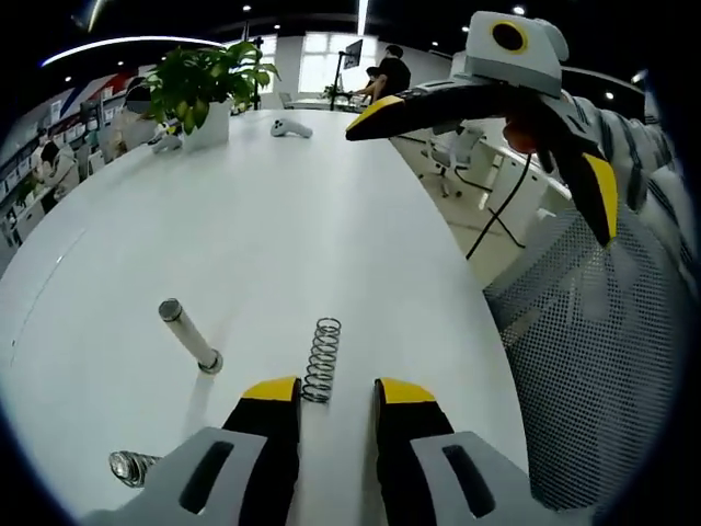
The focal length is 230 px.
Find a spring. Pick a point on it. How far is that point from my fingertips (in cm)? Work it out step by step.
Where the fingertips would meet: pixel (351, 381), depth: about 11.6 cm
Spring: pixel (320, 361), depth: about 13.3 cm
Forward = object depth - fingertip depth = 13.3 - 11.6 = 1.7 cm
Right of the fingertips: about -1.8 cm
Down from the fingertips: about -0.5 cm
Total distance = sqrt(forward^2 + right^2 + down^2) = sqrt(1.7^2 + (-1.8)^2 + (-0.5)^2) = 2.5 cm
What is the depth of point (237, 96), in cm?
44.3
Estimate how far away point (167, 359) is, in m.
0.112
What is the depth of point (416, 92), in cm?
12.2
